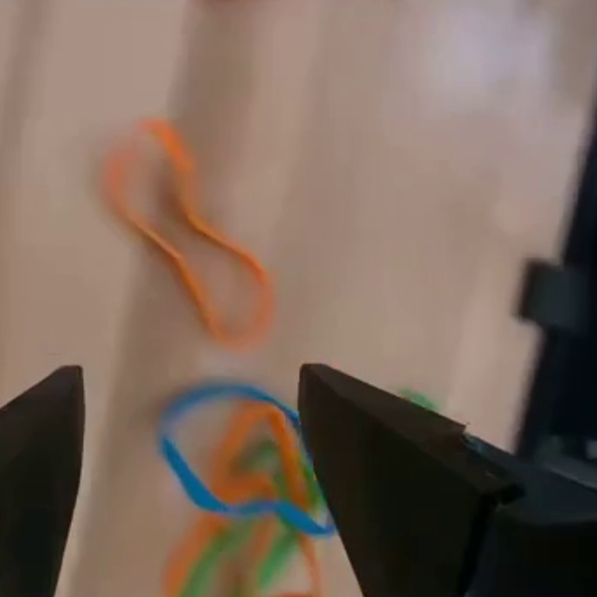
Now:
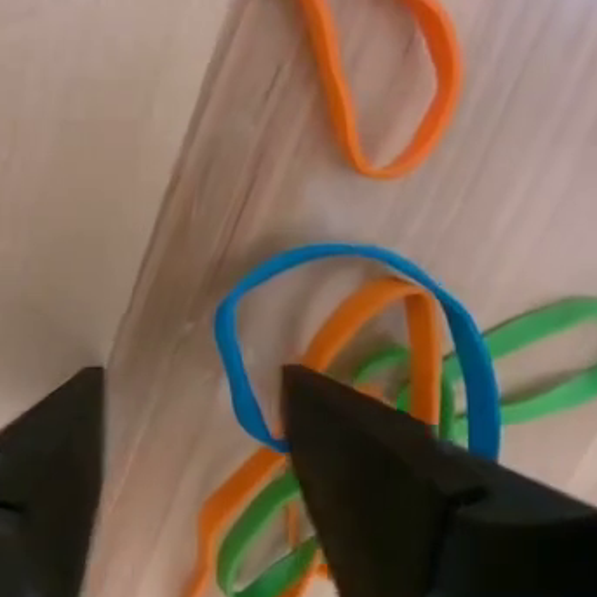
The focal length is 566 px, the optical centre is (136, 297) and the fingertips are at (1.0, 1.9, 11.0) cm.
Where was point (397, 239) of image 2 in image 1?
[255, 378]
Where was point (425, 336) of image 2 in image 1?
[285, 440]
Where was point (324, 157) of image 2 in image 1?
[203, 338]
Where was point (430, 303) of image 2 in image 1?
[283, 417]
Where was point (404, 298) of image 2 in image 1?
[268, 414]
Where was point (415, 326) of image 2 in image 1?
[277, 433]
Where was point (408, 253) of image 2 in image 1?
[263, 387]
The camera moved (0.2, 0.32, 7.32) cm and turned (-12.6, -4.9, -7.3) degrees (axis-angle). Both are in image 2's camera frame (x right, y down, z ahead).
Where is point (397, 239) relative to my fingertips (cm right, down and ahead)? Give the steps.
In image 1: (255, 378)
Lens distortion: small
Corrected for the turn = (255, 378) rotated by (12.6, 4.9, 7.3) degrees = (302, 271)
Shift in x = 302 - 397 = -95 px
Pixels from centre = 302 - 136 = 166 px
Depth = (focal length * move right - pixels from centre * move ahead) / shift = (566 * 0.2 - 166 * 7.32) / (-95) = (113.2 - 1215.12) / (-95) = -1101.92 / (-95) = 11.6 cm
Right of the camera = (x - centre x) * depth / focal length = (397 - 136) * 11.6 / 566 = 5.3 cm
Down from the camera = (y - centre y) * depth / focal length = (239 - 297) * 11.6 / 566 = -1.2 cm
Offset = (right, down, depth) - fingertips = (5.3, -1.2, 11.6) - (1.0, 1.9, 11.0) = (4.3, -3.1, 0.6) cm
Between the fingers? no
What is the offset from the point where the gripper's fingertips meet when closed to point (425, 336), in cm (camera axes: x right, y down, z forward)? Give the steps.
In image 1: (285, 440)
Lens distortion: small
Corrected for the turn = (285, 440) rotated by (12.6, 4.9, 7.3) degrees = (320, 335)
Shift in x = 320 - 425 = -105 px
Pixels from centre = 320 - 136 = 184 px
Depth = (focal length * move right - pixels from centre * move ahead) / shift = (566 * 0.2 - 184 * 7.32) / (-105) = (113.2 - 1346.88) / (-105) = -1233.68 / (-105) = 11.7 cm
Right of the camera = (x - centre x) * depth / focal length = (425 - 136) * 11.7 / 566 = 6.0 cm
Down from the camera = (y - centre y) * depth / focal length = (336 - 297) * 11.7 / 566 = 0.8 cm
Offset = (right, down, depth) - fingertips = (6.0, 0.8, 11.7) - (1.0, 1.9, 11.0) = (5.0, -1.1, 0.7) cm
Between the fingers? no
